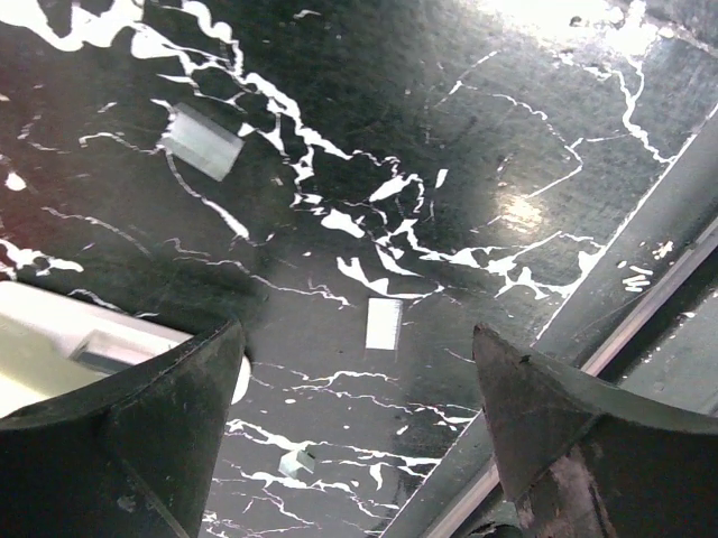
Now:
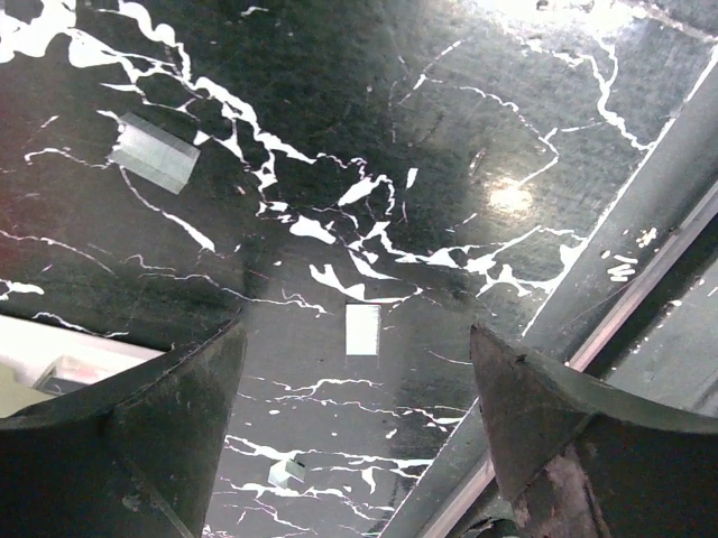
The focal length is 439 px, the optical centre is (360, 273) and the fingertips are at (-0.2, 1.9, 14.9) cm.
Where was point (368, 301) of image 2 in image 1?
[390, 295]
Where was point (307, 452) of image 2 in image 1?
[319, 443]
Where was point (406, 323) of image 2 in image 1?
[425, 319]
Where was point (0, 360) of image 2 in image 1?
[40, 331]
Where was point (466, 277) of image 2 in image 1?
[486, 277]
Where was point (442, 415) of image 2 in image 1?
[453, 414]
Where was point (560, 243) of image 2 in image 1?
[579, 249]
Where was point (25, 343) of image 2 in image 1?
[61, 318]
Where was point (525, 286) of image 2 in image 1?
[543, 289]
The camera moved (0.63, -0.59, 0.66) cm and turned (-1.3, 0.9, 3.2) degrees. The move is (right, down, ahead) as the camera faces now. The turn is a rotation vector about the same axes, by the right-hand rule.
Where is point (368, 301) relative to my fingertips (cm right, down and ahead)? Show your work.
Same point in image 1: (390, 295)
Lens distortion: small
Without the rotation = (390, 295) rotated by (1.3, -0.9, -3.2) degrees = (384, 283)
Parallax in y = 283 - 301 = -18 px
Pixels from centre = 283 - 273 = 10 px
Depth = (focal length * move down - pixels from centre * move ahead) / parallax = (439 * (-0.59) - 10 * 0.66) / (-18) = (-259.01 - 6.6) / (-18) = -265.61 / (-18) = 14.8 cm
Right of the camera = (x - centre x) * depth / focal length = (368 - 360) * 14.8 / 439 = 0.3 cm
Down from the camera = (y - centre y) * depth / focal length = (301 - 273) * 14.8 / 439 = 0.9 cm
From the fingertips = (right, down, depth) - fingertips = (0.3, 0.9, 14.8) - (-0.2, 1.9, 14.9) = (0.5, -1.0, -0.1) cm
Would closing now pinch that exact spot? maybe
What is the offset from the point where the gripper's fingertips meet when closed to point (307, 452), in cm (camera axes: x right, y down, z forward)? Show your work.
Same point in image 1: (319, 443)
Lens distortion: small
Without the rotation = (319, 443) rotated by (1.3, -0.9, -3.2) degrees = (322, 434)
Parallax in y = 434 - 452 = -18 px
Pixels from centre = 434 - 273 = 161 px
Depth = (focal length * move down - pixels from centre * move ahead) / parallax = (439 * (-0.59) - 161 * 0.66) / (-18) = (-259.01 - 106.26) / (-18) = -365.27 / (-18) = 20.3 cm
Right of the camera = (x - centre x) * depth / focal length = (307 - 360) * 20.3 / 439 = -2.5 cm
Down from the camera = (y - centre y) * depth / focal length = (452 - 273) * 20.3 / 439 = 8.3 cm
From the fingertips = (right, down, depth) - fingertips = (-2.5, 8.3, 20.3) - (-0.2, 1.9, 14.9) = (-2.3, 6.4, 5.4) cm
Would closing now pinch that exact spot? no
